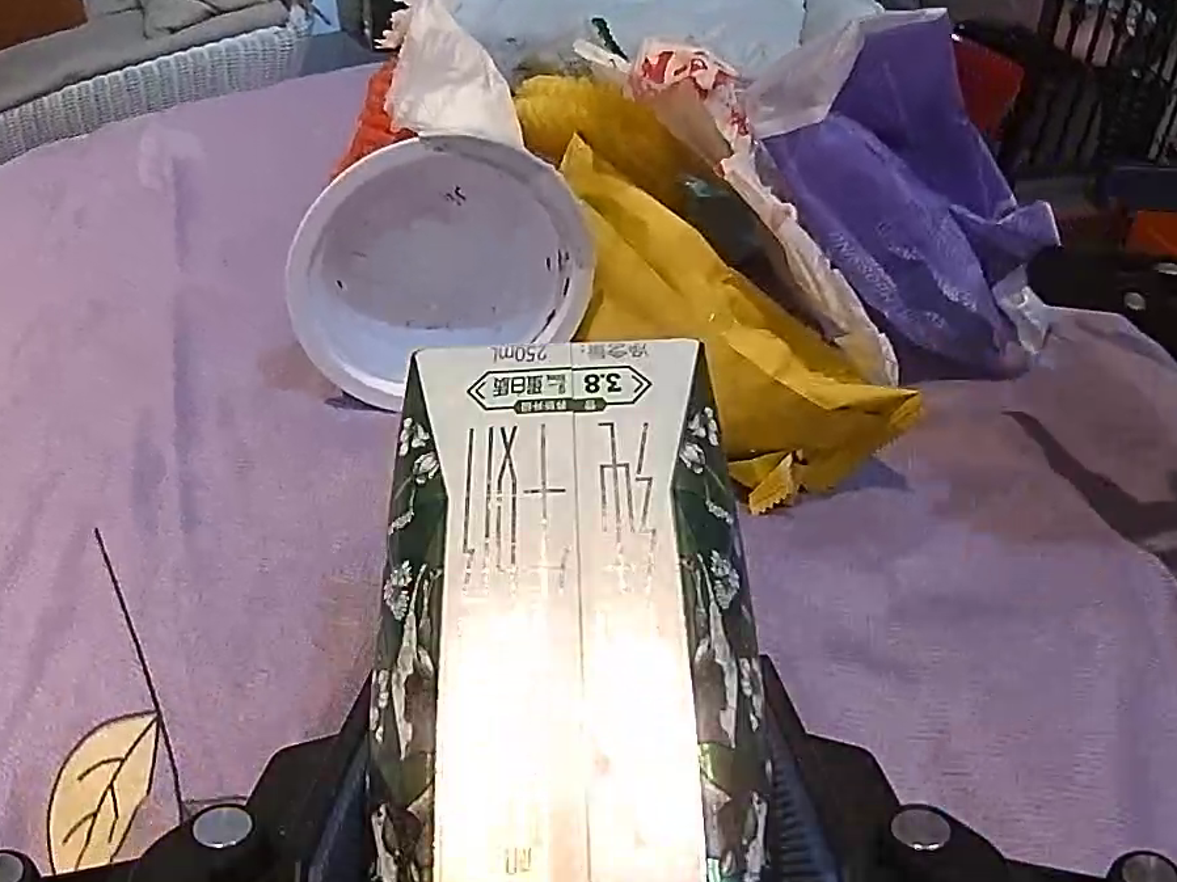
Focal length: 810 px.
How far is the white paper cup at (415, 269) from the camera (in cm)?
24.9
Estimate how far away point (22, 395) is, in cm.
24.0
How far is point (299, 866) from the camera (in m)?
0.073
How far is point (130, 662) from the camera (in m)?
0.177
